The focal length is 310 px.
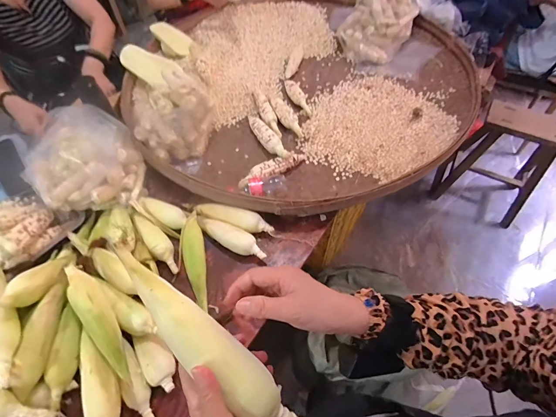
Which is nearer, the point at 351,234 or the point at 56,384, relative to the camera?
the point at 56,384

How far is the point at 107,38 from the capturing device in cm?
121.0

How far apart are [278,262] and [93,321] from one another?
411mm

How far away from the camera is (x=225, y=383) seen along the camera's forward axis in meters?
0.291

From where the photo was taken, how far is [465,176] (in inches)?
74.23

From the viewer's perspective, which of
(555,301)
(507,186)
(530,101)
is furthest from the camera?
(530,101)

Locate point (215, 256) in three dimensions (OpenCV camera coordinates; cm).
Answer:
(-15.9, 12.3, 79.7)

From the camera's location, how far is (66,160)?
30.52 inches

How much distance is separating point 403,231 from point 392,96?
0.706 meters

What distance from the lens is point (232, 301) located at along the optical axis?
1.081 feet

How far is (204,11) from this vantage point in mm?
1474

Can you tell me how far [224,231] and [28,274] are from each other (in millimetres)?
402

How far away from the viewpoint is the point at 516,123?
1.332 metres

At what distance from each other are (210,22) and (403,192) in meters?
1.279

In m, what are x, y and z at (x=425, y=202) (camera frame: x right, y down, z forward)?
(0.826, -0.033, 1.737)

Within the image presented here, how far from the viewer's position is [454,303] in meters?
0.332

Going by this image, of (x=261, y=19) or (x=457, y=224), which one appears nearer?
(x=261, y=19)

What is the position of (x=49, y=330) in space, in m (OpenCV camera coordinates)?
(-0.446, 0.239, 0.608)

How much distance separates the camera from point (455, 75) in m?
1.193

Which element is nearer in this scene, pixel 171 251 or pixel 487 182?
pixel 171 251

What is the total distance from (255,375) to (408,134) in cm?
92.1

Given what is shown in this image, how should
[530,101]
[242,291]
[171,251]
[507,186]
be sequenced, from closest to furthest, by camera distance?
1. [242,291]
2. [171,251]
3. [507,186]
4. [530,101]

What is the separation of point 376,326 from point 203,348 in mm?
168
